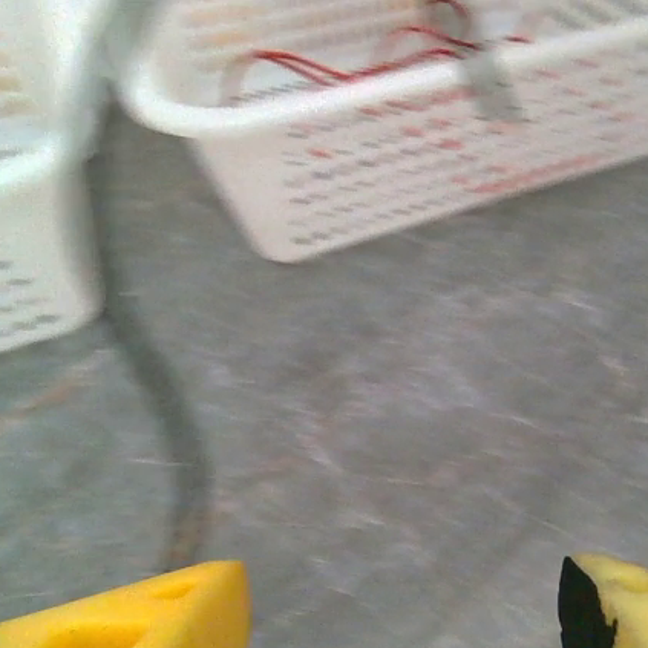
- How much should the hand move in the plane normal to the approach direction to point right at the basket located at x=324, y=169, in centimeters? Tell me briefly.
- Move 3.3 centimeters left and 3.6 centimeters up.
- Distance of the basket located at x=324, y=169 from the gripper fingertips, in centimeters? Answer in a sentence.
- From the end effector fingertips to the basket located at x=324, y=169 it is 19.9 centimeters.
